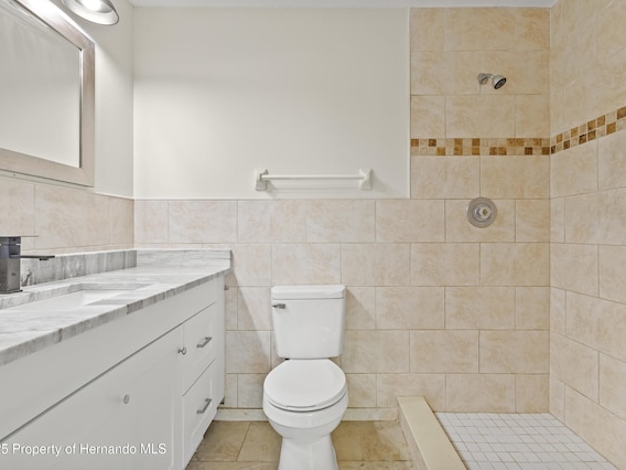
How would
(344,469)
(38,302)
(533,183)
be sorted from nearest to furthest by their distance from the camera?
(38,302)
(344,469)
(533,183)

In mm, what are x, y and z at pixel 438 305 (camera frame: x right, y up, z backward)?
(703, -394, -2099)

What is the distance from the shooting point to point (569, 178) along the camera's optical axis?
6.30 feet

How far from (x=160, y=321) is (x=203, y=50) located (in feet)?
5.27

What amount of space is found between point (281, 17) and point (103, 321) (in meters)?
1.92

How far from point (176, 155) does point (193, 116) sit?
239 millimetres

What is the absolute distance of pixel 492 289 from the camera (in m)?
2.09

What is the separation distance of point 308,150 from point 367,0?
872 mm

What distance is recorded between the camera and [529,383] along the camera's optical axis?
2.08 m

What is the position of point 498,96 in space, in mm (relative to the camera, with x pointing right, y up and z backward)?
(1046, 778, -2096)

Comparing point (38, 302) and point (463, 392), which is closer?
point (38, 302)

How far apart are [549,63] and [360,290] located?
1659 mm

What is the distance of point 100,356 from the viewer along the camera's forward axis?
932 millimetres

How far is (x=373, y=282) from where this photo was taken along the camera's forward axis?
2.11 metres

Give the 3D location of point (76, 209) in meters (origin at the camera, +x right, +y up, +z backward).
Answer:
(-1.07, 0.12, -1.73)

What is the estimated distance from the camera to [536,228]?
2.08 m

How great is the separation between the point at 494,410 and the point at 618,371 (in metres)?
0.71

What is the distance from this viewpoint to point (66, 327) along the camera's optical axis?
77cm

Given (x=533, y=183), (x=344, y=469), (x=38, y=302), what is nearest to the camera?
(x=38, y=302)

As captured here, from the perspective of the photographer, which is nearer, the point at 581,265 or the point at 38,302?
the point at 38,302

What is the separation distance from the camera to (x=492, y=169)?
2097 millimetres

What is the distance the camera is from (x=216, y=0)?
6.86 feet
